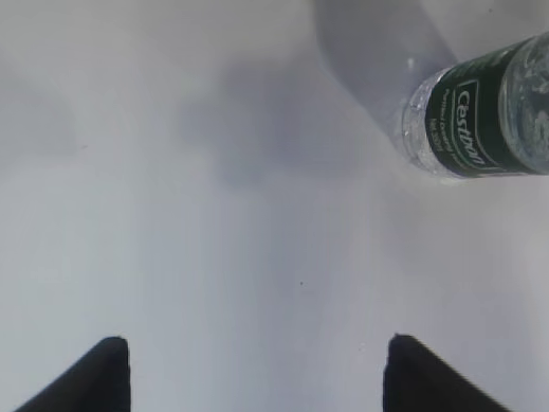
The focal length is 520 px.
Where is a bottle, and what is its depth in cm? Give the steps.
Location: (504, 113)
Endpoints: (491, 53), (496, 175)
Apparent span = √((496 - 491)² + (175 - 53)²) = 122 px
Real span ≈ 5.4 cm
Depth = focal length · real span / apparent span = 520 · 5.4 / 122 = 23.0 cm
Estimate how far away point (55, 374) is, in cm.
25.8
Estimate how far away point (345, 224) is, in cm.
28.9
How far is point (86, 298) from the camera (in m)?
0.258
